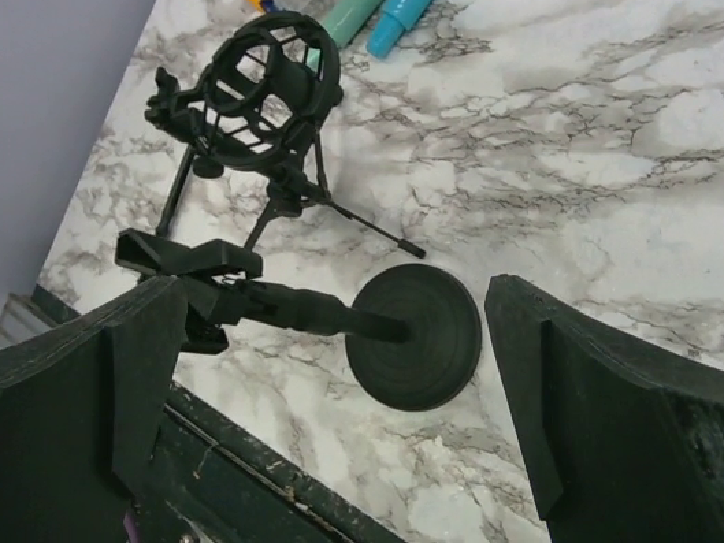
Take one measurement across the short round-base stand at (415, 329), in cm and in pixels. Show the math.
True span ≈ 10.5 cm
Endpoints: (398, 407), (430, 267)
Span in the image = sqrt((430 - 398)^2 + (407 - 267)^2) = 144 px
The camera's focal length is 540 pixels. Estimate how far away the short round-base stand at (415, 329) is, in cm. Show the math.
Distance from the camera = focal length * true span / span in the image = 540 * 10.5 / 144 = 39.4 cm
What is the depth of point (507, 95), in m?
0.428
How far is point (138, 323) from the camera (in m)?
0.116
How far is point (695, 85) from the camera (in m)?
0.354
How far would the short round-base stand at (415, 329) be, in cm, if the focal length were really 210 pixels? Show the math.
Distance from the camera = focal length * true span / span in the image = 210 * 10.5 / 144 = 15.3 cm
